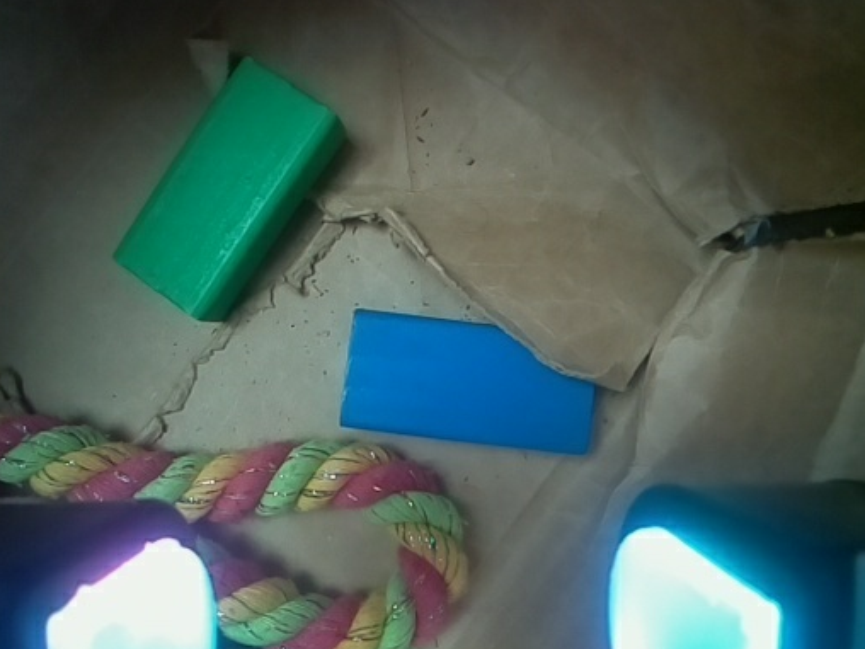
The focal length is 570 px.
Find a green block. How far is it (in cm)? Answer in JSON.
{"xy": [264, 142], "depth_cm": 13.6}
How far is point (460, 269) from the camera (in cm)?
14.8
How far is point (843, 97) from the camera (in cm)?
9.2
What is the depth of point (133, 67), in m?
0.15
